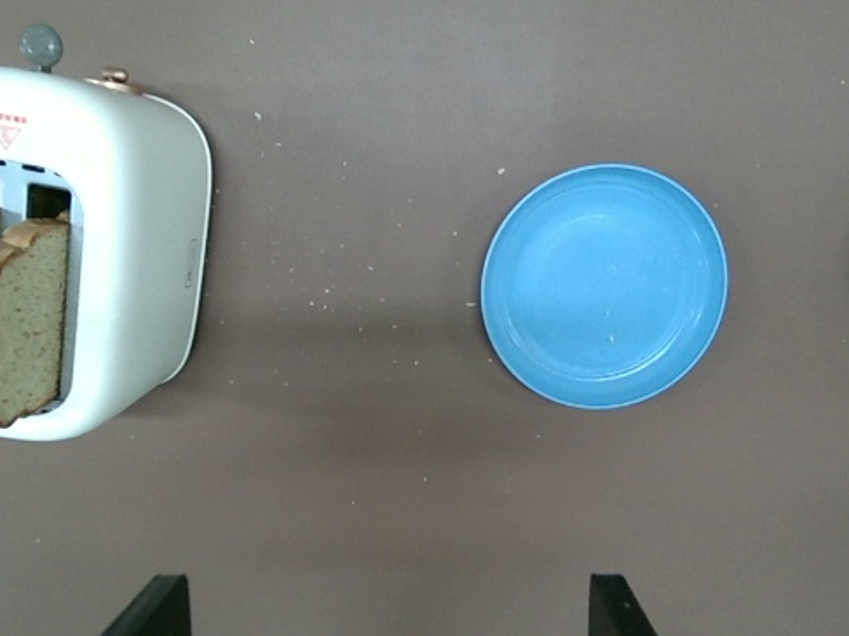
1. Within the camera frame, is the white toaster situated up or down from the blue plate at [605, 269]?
up
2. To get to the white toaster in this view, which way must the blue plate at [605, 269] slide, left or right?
left
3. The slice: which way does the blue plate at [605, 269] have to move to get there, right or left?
left
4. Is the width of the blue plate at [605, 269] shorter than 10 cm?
no
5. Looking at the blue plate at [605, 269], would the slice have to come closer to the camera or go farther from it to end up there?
farther
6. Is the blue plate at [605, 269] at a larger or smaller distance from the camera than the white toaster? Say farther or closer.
farther
